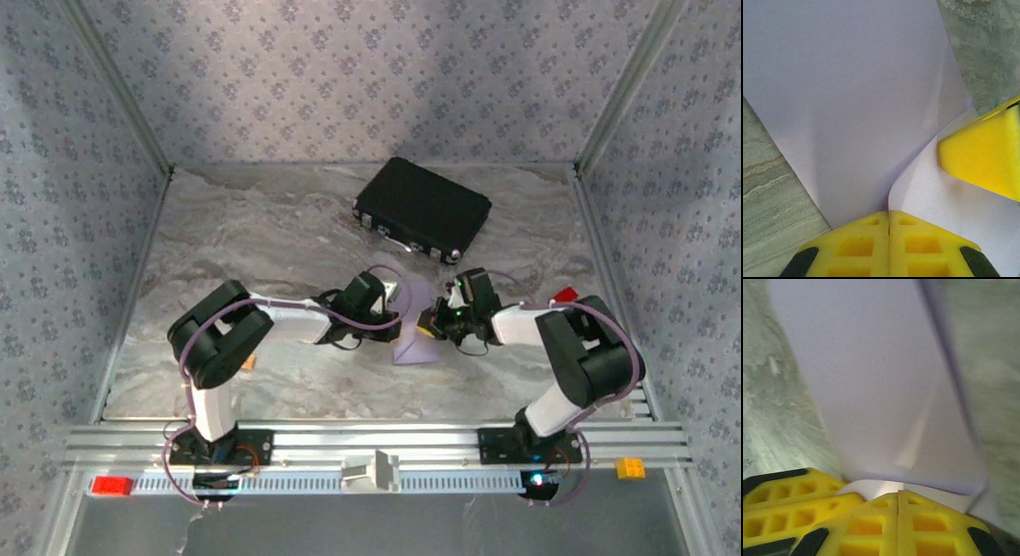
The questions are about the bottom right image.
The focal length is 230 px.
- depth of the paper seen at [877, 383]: 8.6 centimeters.
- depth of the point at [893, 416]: 8.5 centimeters.
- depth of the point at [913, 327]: 6.4 centimeters.
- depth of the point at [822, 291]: 9.6 centimeters.
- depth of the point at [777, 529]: 11.2 centimeters.
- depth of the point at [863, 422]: 10.4 centimeters.
